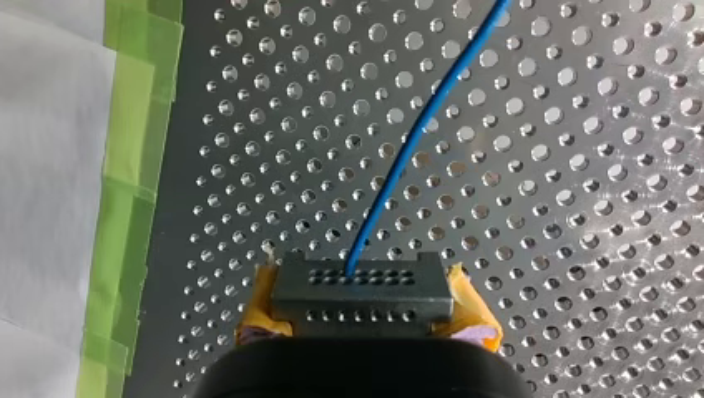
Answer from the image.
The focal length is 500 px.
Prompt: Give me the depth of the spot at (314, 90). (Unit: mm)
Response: 285 millimetres

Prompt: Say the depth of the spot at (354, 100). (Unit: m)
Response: 0.281 metres

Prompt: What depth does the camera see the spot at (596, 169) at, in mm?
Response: 265 millimetres

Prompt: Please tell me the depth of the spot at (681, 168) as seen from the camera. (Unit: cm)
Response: 25.8 centimetres

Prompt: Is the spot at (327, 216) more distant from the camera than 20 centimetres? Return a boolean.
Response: true

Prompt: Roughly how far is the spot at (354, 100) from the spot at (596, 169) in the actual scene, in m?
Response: 0.135 metres

